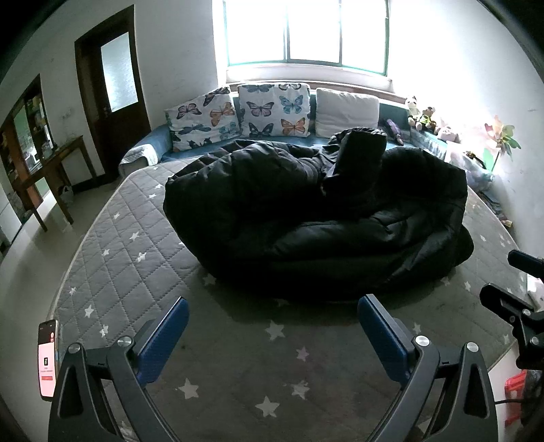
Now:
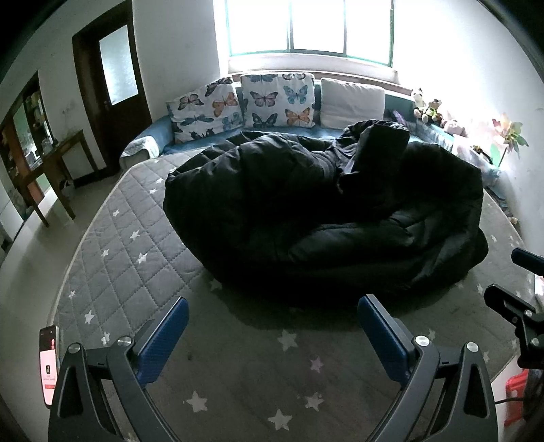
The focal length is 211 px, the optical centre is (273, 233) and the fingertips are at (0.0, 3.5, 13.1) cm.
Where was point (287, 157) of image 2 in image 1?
[273, 162]
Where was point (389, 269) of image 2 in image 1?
[369, 263]
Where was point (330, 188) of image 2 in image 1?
[315, 190]
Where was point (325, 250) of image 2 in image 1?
[306, 244]
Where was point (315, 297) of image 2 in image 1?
[300, 290]
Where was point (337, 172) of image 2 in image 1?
[321, 176]
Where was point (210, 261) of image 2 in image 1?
[204, 258]
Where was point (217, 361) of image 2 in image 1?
[208, 352]
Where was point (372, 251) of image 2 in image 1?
[352, 246]
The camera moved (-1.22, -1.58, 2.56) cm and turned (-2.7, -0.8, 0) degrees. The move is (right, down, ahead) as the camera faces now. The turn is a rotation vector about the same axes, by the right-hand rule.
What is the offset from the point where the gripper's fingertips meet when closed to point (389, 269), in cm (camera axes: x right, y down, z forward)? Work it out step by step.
Match in image 1: (369, 263)
Lens distortion: too large to triangulate
Depth by eye ≈ 22.4 cm
Right of the camera ≈ 13.9 cm
Down from the camera ≈ 4.4 cm
Offset = (right, down, depth) - fingertips = (13.9, 4.4, 22.4) - (0.0, 3.5, 13.1) = (13.9, 0.9, 9.3) cm
Would closing now pinch that exact spot? no
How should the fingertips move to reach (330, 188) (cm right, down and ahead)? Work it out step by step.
Match in image 1: (315, 190)
Lens distortion: too large to triangulate
Depth by eye ≈ 25.8 cm
Right of the camera ≈ 7.3 cm
Down from the camera ≈ -5.8 cm
Offset = (right, down, depth) - fingertips = (7.3, -5.8, 25.8) - (0.0, 3.5, 13.1) = (7.3, -9.3, 12.7) cm
Would closing now pinch that exact spot? no
